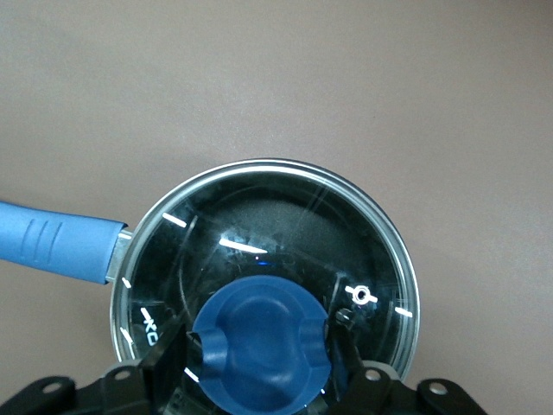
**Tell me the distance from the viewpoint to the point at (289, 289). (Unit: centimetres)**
14.8 centimetres

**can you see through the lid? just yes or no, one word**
yes

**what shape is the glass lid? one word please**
round

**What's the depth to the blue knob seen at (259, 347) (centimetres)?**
14.4 centimetres

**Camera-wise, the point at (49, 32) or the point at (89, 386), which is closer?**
the point at (89, 386)

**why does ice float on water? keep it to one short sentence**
ice floats because it's less dense than liquid water.

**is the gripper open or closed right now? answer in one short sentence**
the gripper is open, with its fingers apart.

